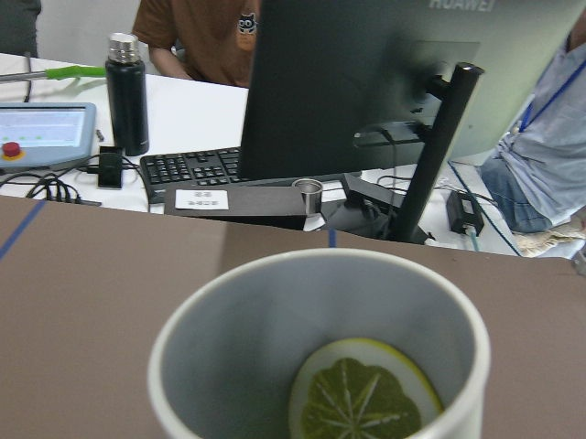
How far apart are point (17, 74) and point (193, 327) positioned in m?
1.090

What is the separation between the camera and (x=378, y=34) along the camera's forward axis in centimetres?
53.4

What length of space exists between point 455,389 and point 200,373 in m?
0.072

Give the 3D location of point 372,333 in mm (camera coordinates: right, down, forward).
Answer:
(26, 38, 140)

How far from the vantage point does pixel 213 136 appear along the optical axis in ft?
3.152

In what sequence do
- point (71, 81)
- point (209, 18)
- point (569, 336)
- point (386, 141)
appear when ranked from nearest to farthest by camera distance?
point (569, 336) → point (386, 141) → point (71, 81) → point (209, 18)

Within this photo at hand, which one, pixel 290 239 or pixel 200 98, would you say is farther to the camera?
pixel 200 98

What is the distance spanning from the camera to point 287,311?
141 millimetres

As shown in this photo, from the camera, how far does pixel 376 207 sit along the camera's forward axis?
76.5cm

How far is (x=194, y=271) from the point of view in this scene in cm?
51.9

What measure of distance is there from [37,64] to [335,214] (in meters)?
0.883

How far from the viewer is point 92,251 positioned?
51.8 centimetres

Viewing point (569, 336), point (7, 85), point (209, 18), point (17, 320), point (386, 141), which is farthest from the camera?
point (209, 18)

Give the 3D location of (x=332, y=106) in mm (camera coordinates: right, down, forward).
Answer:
(55, -155, 586)

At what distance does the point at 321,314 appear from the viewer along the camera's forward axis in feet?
0.466

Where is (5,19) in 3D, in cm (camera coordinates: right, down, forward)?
(-86.0, -59.4, 125.5)

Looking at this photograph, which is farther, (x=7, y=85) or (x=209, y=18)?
(x=209, y=18)

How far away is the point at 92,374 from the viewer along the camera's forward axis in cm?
40.4

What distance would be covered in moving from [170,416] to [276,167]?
536 mm

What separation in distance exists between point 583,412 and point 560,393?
1.04 inches

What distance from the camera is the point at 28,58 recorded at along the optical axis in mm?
1073

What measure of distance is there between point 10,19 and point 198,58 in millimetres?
563

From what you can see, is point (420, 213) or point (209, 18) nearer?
point (420, 213)
